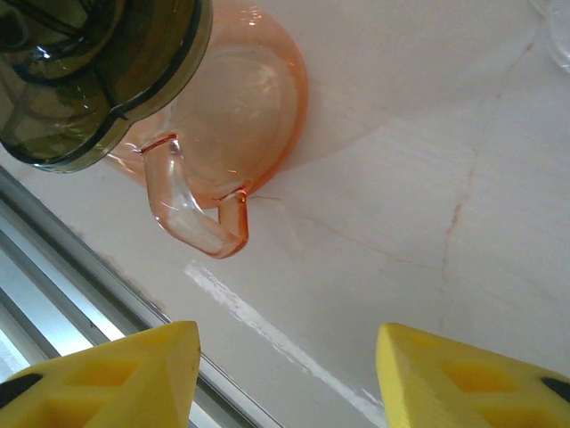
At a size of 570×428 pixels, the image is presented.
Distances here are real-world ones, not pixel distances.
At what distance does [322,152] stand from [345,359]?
3.71 inches

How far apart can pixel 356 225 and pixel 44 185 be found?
208mm

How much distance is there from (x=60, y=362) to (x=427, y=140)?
14.8 centimetres

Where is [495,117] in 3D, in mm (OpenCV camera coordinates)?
(88, -40, 143)

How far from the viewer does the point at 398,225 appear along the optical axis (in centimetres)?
15.1

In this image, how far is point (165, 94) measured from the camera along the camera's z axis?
0.119 m

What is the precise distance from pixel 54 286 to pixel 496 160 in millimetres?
251

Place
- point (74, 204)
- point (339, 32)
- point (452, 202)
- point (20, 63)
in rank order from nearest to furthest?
point (20, 63), point (452, 202), point (339, 32), point (74, 204)

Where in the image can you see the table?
(445, 160)

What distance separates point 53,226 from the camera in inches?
8.89

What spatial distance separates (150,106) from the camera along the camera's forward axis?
12.0 centimetres

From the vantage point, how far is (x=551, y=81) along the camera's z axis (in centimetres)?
13.8

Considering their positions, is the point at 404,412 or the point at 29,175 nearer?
the point at 404,412

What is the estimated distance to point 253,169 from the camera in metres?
0.174

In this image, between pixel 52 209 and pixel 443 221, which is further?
pixel 52 209

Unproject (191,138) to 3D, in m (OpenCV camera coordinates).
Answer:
(-0.049, -0.041, 0.189)

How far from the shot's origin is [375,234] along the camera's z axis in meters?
0.154

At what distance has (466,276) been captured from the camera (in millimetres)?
139

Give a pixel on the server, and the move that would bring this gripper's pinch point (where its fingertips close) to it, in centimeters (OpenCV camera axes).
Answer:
[236,107], offset (-2.6, -9.0, 9.1)

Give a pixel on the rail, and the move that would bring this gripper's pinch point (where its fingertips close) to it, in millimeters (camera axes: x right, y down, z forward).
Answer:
[53,259], offset (-147, -5, 127)
